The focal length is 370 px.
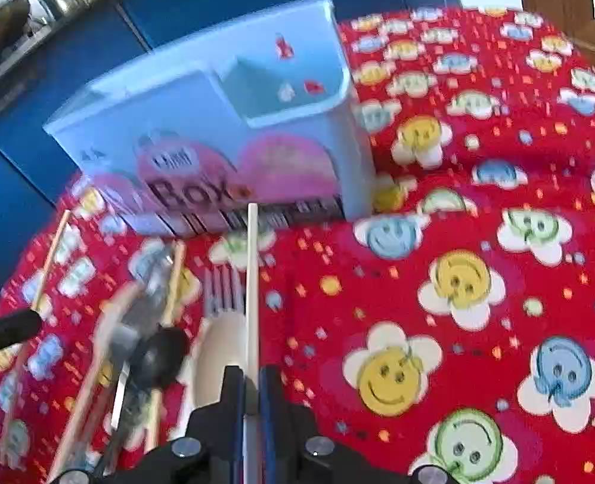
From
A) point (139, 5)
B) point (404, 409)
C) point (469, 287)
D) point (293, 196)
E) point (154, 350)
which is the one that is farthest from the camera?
point (139, 5)

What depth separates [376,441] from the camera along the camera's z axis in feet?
0.397

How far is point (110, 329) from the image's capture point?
201 millimetres

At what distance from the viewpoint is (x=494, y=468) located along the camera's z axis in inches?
3.85

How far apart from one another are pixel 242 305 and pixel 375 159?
0.431 ft

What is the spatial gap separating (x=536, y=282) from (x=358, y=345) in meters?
0.086

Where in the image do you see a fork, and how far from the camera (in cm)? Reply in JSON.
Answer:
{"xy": [220, 290], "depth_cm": 19.7}

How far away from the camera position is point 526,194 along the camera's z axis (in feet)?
0.587

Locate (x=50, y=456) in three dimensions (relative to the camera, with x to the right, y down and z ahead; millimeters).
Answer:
(-154, 134, 162)

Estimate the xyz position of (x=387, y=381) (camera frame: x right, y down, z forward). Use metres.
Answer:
(0.037, 0.054, 0.136)

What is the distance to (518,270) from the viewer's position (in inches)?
5.65

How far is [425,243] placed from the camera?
0.559ft

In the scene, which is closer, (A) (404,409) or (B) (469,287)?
(A) (404,409)

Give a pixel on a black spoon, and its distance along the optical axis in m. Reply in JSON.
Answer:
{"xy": [161, 353], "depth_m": 0.175}

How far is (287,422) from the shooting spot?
8.7 cm

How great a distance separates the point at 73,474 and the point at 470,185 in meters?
0.231

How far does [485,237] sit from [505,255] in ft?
0.046

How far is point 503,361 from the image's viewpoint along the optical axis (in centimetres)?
12.3

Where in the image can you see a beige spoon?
(214, 364)
